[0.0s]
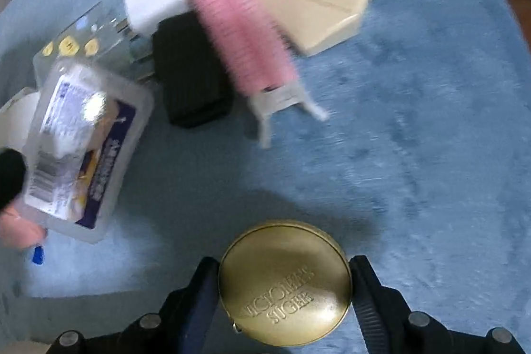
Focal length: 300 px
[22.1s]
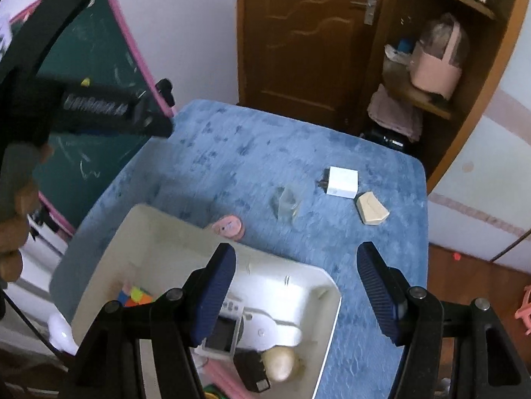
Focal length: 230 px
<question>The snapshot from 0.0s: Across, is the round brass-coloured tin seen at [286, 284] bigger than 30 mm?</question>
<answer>yes</answer>
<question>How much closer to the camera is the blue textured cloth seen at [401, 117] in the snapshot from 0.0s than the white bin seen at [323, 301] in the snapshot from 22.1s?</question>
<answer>167 mm</answer>
